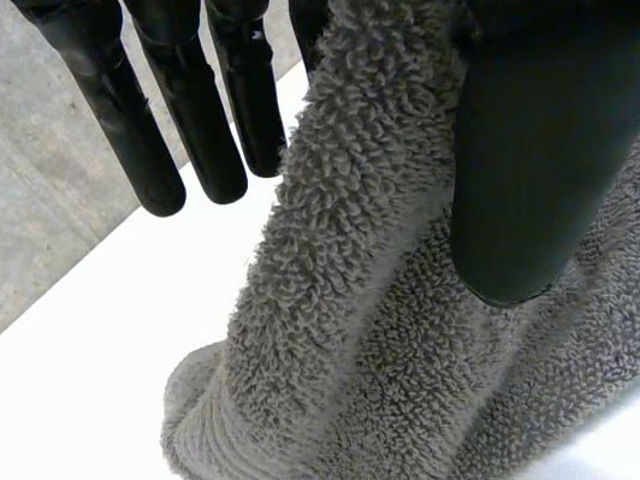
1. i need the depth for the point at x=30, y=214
I'd say 57.3 cm.
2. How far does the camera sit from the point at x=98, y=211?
It's about 62.9 cm away.
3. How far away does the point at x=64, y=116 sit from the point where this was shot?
Roughly 60.2 cm.
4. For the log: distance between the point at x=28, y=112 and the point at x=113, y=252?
approx 20.3 cm
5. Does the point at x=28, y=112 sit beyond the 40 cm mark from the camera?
Yes.
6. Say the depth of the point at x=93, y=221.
Looks like 62.4 cm.
